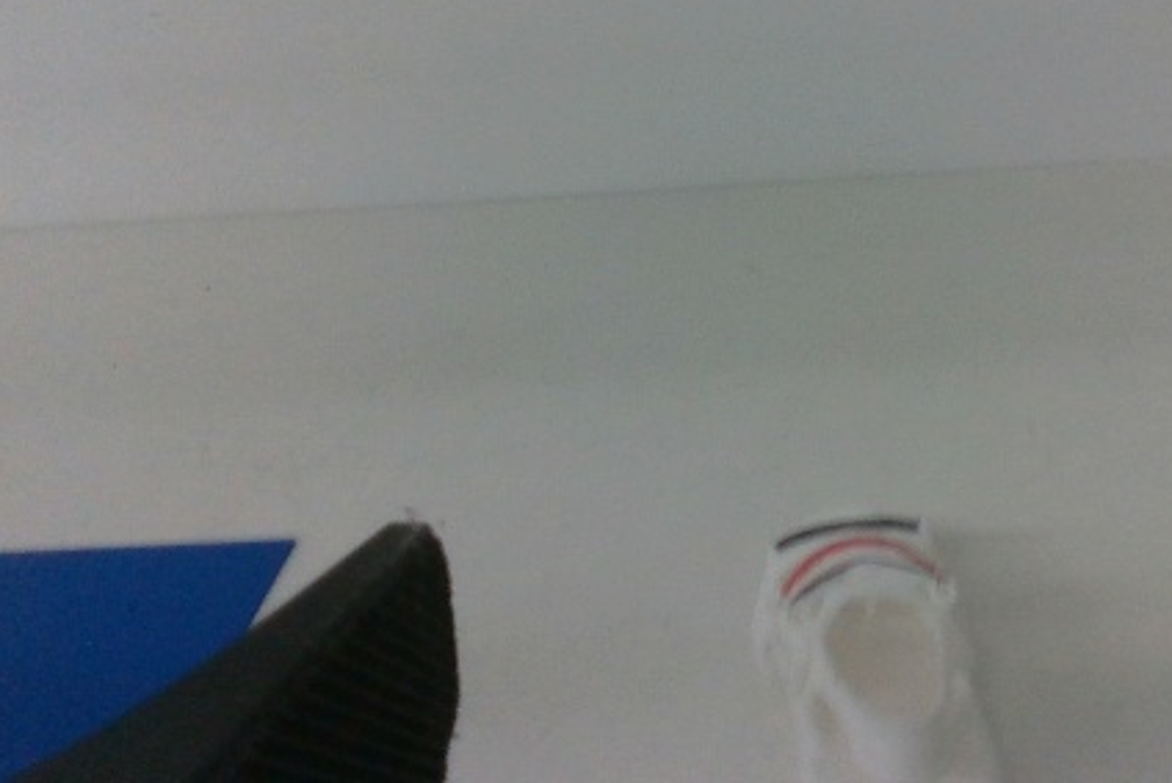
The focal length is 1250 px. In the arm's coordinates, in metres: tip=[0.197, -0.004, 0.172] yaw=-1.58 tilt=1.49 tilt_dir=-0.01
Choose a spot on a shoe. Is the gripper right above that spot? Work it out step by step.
Shoe: pixel (866, 623)
Where the gripper would land: below the image
Gap right in the image: about 0.008 m
Gap up in the image: about 0.147 m
Image right, in the arm's axes = (cos(yaw), sin(yaw)) = (cos(-1.58), sin(-1.58)) = (-0.009, -1.000)
Image up, in the arm's axes = (-sin(yaw), cos(yaw)) = (1.000, -0.009)
Move = gap right * image right + gap up * image up = 0.008 * (-0.009, -1.000) + 0.147 * (1.000, -0.009) = (0.147, -0.009) m
New position = tip + move = (0.197, -0.004) + (0.147, -0.009) = (0.344, -0.013) m
Distance to move = sqrt(0.147^2 + (-0.009)^2) = 0.147 m
Lined up (within 0.02 m)? 0.147 >= 0.02, so no
